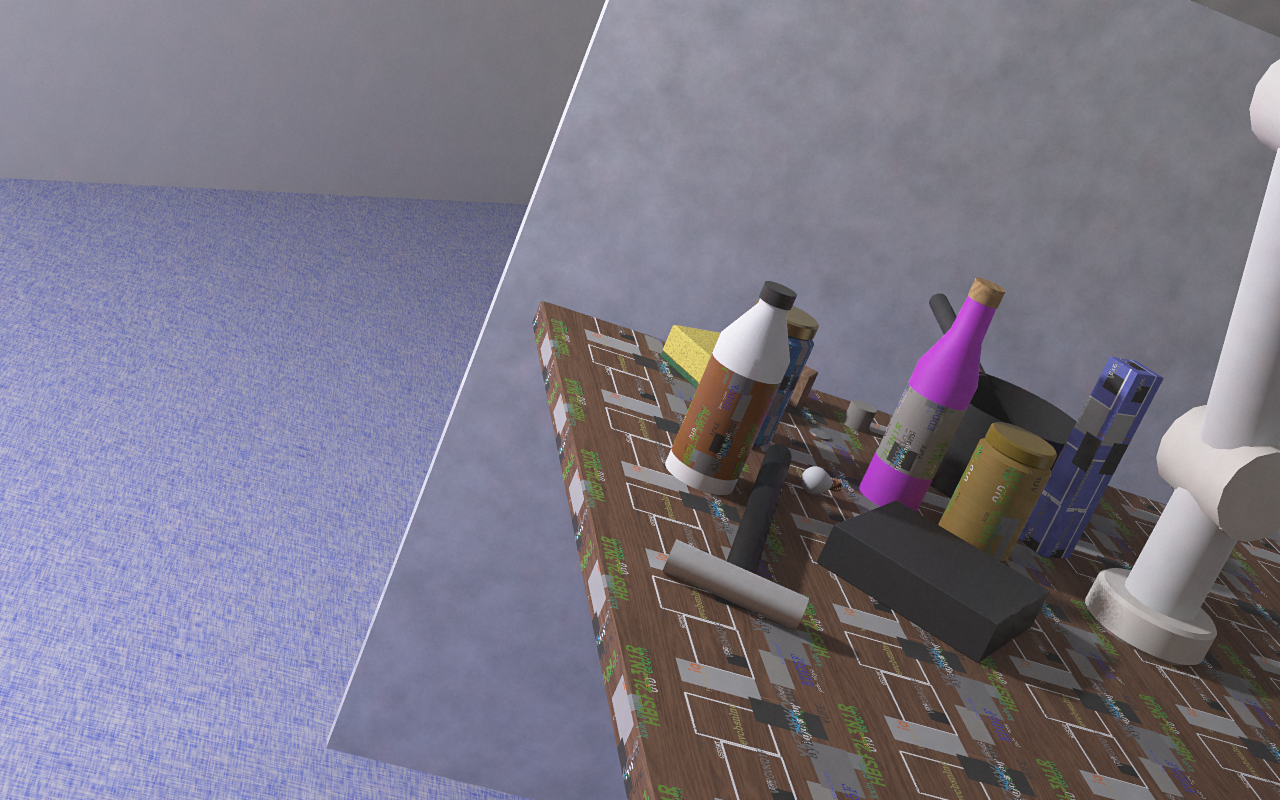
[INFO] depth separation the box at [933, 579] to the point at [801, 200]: 0.6 m
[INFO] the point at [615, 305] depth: 2.1 m
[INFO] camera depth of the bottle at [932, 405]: 1.6 m
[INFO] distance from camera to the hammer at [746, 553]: 1.3 m
